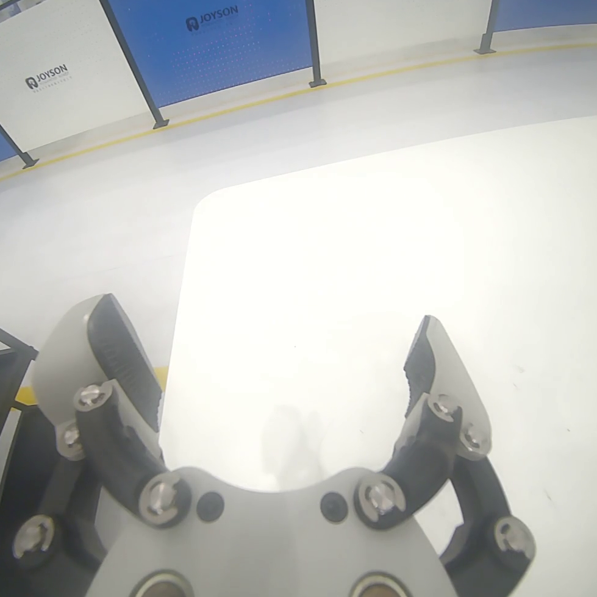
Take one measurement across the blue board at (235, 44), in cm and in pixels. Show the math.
True size ≈ 128.4 cm
Edges: (128, 44), (309, 44)
Size in the image = 309 - 128 = 181 px
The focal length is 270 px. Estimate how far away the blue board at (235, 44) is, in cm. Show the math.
Distance from the camera = focal length * true size / size in the image = 270 * 128.4 / 181 = 191.5 cm
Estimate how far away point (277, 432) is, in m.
0.223
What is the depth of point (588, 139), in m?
0.366
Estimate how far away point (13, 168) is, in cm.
261.8
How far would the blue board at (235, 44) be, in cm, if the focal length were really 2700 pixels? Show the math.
Distance from the camera = focal length * true size / size in the image = 2700 * 128.4 / 181 = 1915.4 cm
